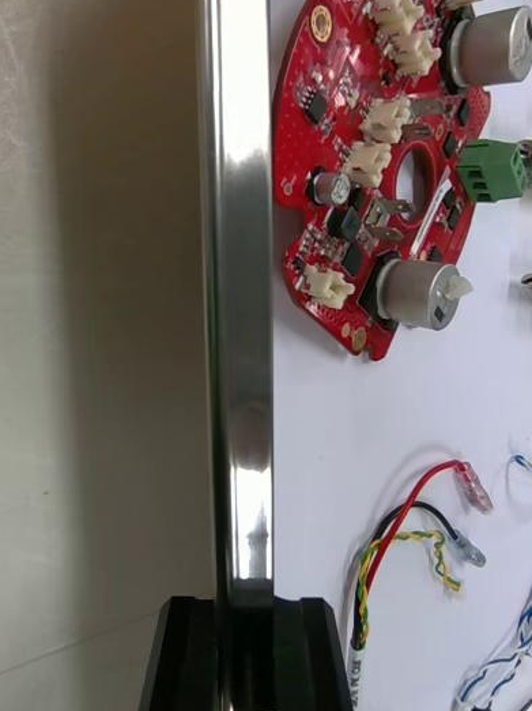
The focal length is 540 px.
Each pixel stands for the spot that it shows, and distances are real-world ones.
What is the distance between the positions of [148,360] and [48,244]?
38 millimetres

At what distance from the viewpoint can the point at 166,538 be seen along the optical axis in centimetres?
15.1

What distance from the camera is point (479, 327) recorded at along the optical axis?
21.6 cm

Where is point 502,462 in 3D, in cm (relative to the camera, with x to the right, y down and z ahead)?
(10.5, 4.8, 24.2)

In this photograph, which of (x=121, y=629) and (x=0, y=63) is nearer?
(x=0, y=63)

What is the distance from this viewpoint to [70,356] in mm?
128

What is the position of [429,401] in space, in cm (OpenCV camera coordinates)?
(6.2, 1.7, 20.8)

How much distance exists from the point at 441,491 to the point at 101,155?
17.8cm

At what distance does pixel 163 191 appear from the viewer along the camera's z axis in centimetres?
13.4

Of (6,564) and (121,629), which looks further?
(121,629)

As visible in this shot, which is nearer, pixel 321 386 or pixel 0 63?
pixel 0 63

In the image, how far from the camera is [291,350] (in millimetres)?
164

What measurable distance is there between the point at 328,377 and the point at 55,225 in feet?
0.311

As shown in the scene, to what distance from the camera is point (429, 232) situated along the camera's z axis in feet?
0.562

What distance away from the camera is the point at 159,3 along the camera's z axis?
125 millimetres

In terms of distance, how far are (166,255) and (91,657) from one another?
111mm

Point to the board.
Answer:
(381, 147)

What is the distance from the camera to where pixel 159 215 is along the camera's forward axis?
134 mm
